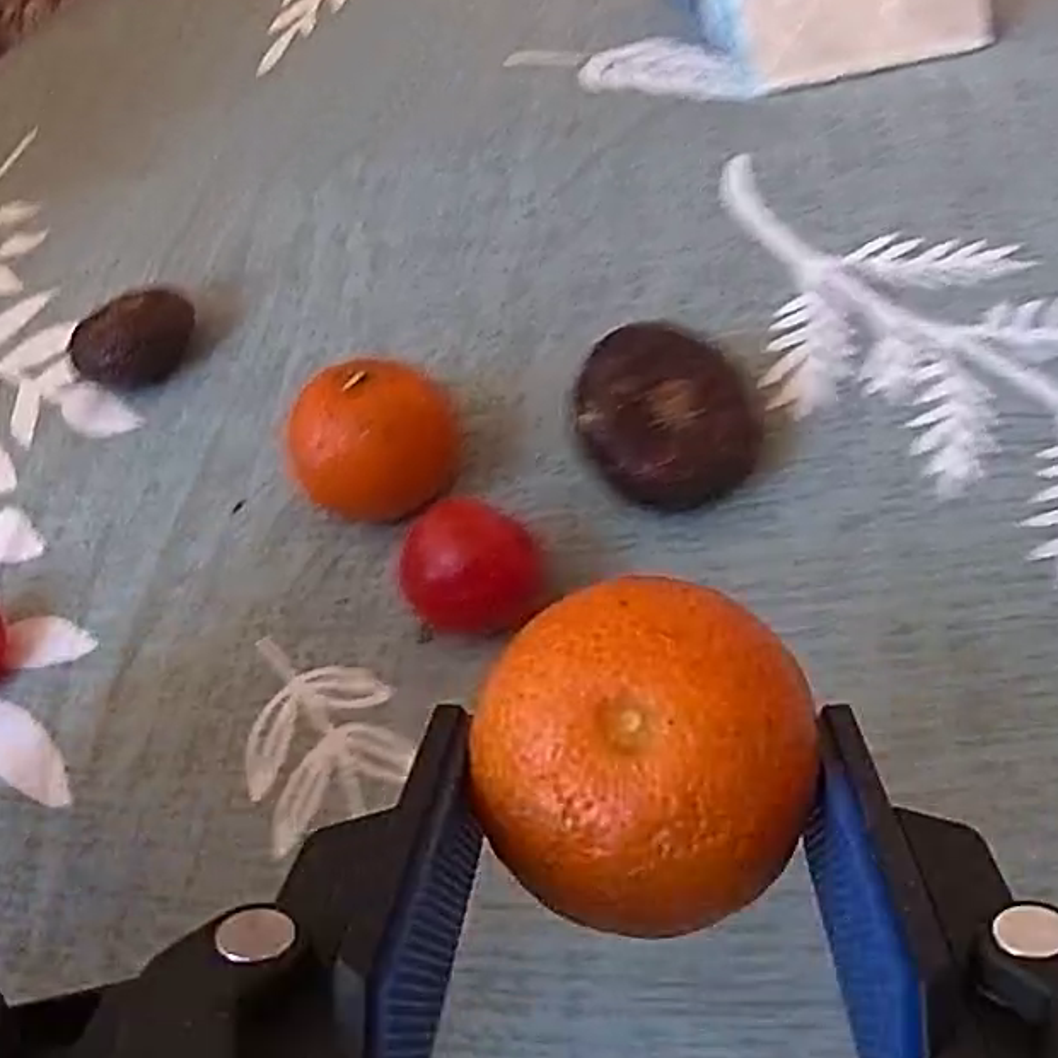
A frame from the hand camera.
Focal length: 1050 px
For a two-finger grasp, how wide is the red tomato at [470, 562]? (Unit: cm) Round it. approx. 3 cm
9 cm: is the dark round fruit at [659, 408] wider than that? no
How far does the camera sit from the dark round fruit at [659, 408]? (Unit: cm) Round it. approx. 22 cm
